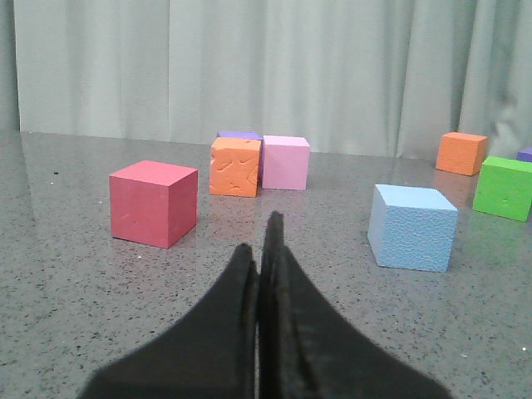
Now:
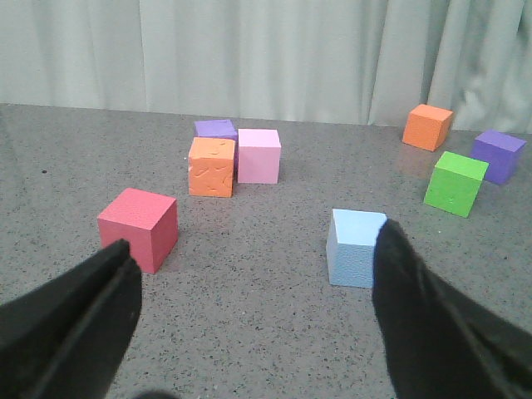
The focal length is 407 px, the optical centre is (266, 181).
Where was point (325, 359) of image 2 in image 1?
[384, 330]
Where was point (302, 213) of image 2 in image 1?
[336, 211]
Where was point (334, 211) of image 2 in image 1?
[377, 186]
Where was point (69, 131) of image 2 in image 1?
[87, 149]
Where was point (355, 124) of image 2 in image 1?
[382, 156]
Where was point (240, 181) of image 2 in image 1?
[265, 186]
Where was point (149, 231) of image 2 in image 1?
[167, 188]
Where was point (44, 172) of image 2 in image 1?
[56, 173]
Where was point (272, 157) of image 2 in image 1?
[300, 158]
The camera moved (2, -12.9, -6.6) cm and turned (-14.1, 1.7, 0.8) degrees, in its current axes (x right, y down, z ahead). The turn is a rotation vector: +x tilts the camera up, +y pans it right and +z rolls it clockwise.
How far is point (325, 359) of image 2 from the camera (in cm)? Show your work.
Match in image 1: (384, 330)
Lens distortion: small
Corrected for the turn = (384, 330) rotated by (14.1, -1.7, -0.8) degrees = (366, 222)
Shift in y = 222 − 359 = -137 px
Pixels from centre = 222 − 181 = 41 px
Depth = (focal length × move down − pixels from centre × move ahead) / shift = (407 × (-12.9) − 41 × (-6.6)) / (-137) = (-5250.3 − (-270.6)) / (-137) = -4979.7 / (-137) = 36.3 cm
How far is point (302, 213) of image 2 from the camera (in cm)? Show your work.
Match in image 1: (336, 211)
Lens distortion: small
Corrected for the turn = (336, 211) rotated by (14.1, -1.7, -0.8) degrees = (324, 109)
Shift in y = 109 − 213 = -104 px
Pixels from centre = 109 − 181 = -72 px
Depth = (focal length × move down − pixels from centre × move ahead) / shift = (407 × (-12.9) − (-72) × (-6.6)) / (-104) = (-5250.3 − 475.2) / (-104) = -5725.5 / (-104) = 55.1 cm
